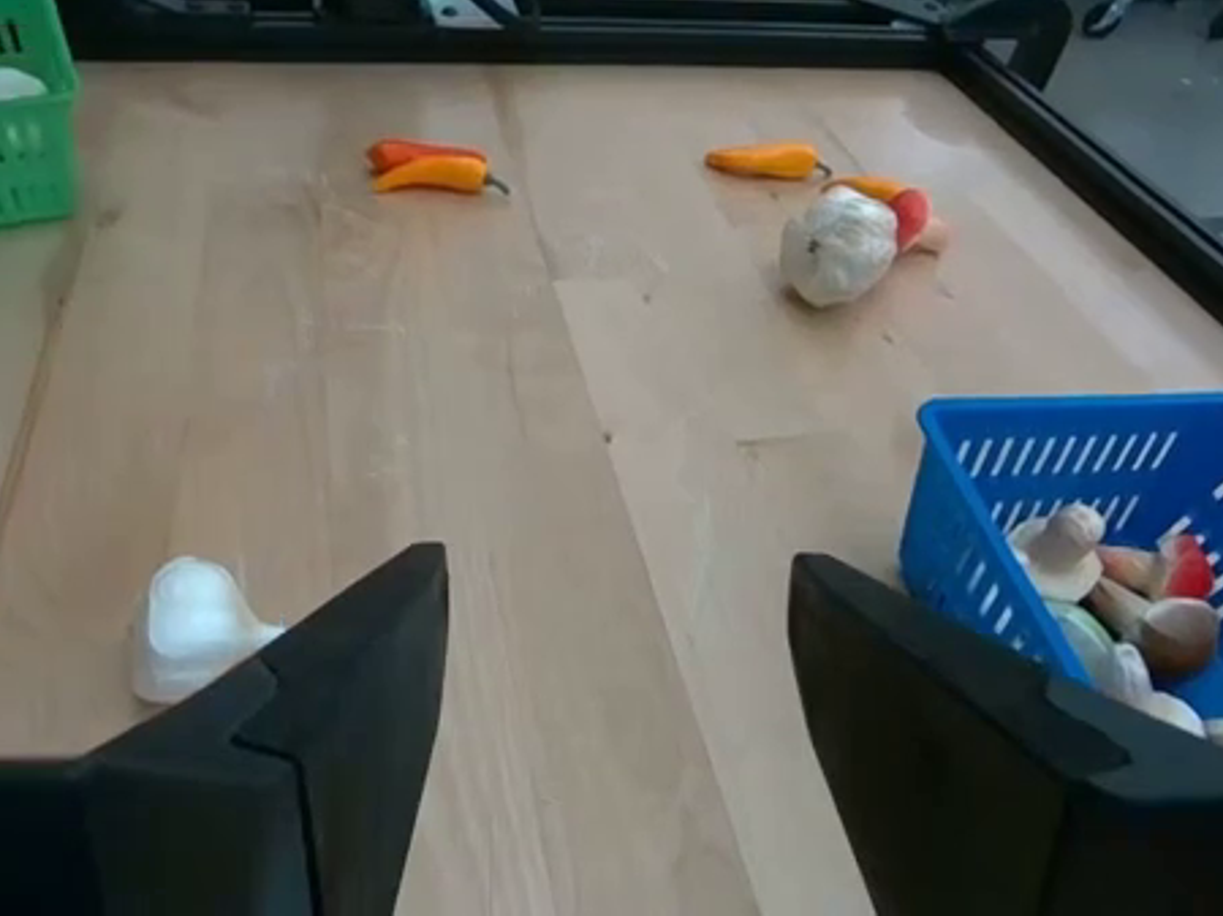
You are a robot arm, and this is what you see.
I'm curious how wide the garlic bulb at pixel (841, 240) is. (in inches) Roughly is fine.
2 inches
How distant is the blue basket at pixel (1183, 463) from the orange pepper at pixel (452, 172)?
a. 7 inches
b. 12 inches
b. 12 inches
